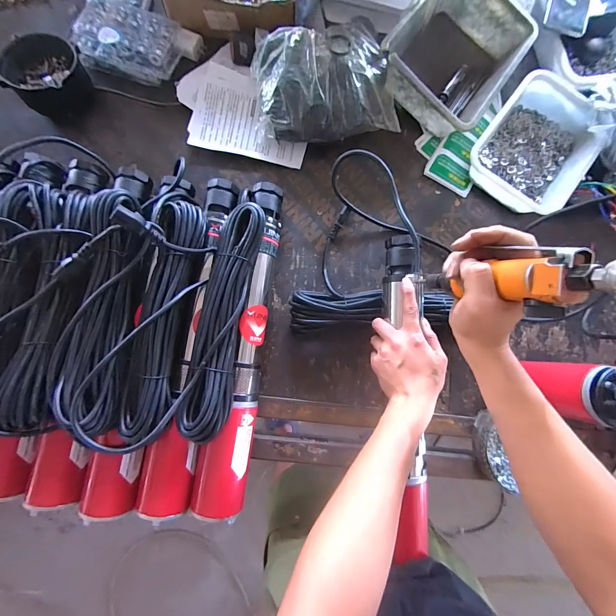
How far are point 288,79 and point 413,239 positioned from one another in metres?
0.349

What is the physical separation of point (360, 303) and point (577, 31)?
2.179 ft

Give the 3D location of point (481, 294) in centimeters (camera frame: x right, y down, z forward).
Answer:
(15.5, -1.2, 27.1)

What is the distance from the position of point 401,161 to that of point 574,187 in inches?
12.10

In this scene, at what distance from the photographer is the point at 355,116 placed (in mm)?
542

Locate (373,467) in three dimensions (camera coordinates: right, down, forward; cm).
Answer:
(6.7, 16.5, 31.1)

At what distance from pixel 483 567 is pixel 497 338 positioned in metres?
1.511

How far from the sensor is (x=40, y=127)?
1.830 ft

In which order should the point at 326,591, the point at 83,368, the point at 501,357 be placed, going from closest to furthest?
the point at 326,591, the point at 501,357, the point at 83,368

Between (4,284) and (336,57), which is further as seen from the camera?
(336,57)

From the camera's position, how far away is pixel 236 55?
22.85 inches

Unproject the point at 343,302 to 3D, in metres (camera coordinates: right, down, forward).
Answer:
(0.058, -0.011, 0.501)

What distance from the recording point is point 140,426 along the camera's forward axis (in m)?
0.385

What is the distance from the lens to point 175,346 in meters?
0.442

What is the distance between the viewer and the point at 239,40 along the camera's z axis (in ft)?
1.874

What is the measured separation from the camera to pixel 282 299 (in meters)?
0.546

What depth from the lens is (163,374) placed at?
41.2cm

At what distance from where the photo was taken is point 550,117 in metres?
0.614

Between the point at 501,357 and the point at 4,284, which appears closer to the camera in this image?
the point at 501,357

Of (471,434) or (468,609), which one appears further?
(471,434)

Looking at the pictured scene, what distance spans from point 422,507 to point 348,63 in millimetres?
723

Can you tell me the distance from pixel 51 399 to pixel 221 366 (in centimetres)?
21.2

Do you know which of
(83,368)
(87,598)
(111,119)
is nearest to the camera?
(83,368)
